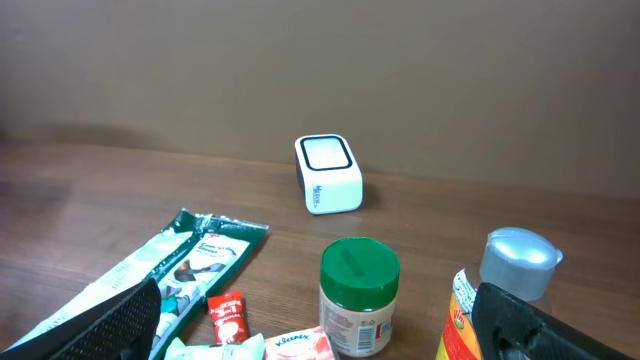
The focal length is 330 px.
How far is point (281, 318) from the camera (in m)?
0.32
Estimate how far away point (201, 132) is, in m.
0.70
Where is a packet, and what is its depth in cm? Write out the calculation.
Position in the image: (225, 305)
Edges: (213, 322), (243, 316)
Span in pixels = √((243 - 213)² + (322 - 316)²) = 31 px
Actual span ≈ 2.8 cm
Distance from the camera = focal length · actual span / span in pixels = 330 · 2.8 / 31 = 29.8 cm
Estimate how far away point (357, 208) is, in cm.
51.3
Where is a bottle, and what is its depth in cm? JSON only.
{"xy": [521, 259], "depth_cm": 17.0}
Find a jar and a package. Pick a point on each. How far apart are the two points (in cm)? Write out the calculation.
Jar: at (361, 264), depth ≈ 26.7 cm
Package: at (301, 345), depth ≈ 25.8 cm
Offset in the image plane ≈ 8.0 cm
Depth offset = 26.7 - 25.8 = 0.9 cm
Straight-line distance = √(offset in the image plane² + depth offset²) = √(8.0² + 0.9²) = 8.1 cm
